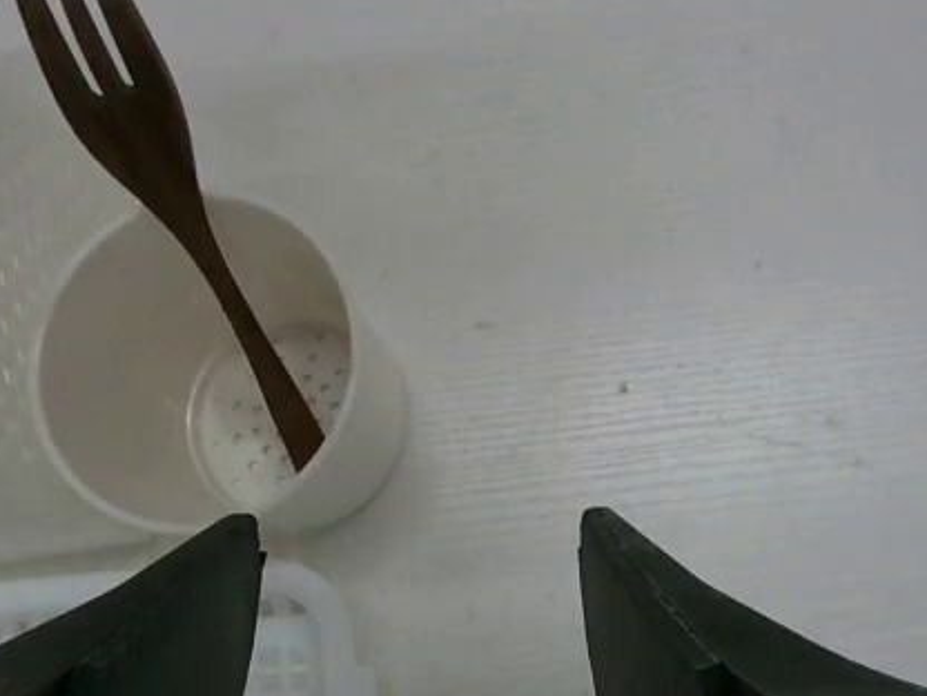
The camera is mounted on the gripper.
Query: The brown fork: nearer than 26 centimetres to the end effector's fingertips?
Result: yes
